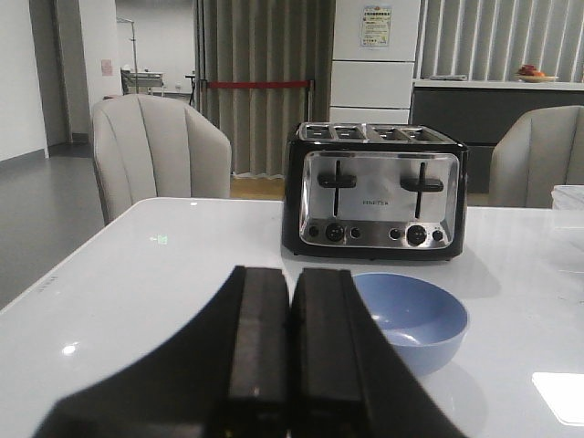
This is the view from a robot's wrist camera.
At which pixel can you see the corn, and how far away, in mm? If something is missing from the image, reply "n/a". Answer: n/a
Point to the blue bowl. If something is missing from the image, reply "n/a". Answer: (411, 319)
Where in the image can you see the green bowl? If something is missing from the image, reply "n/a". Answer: n/a
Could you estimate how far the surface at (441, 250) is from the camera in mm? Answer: 641 mm.
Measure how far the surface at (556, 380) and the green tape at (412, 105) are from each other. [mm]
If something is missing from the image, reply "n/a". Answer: n/a
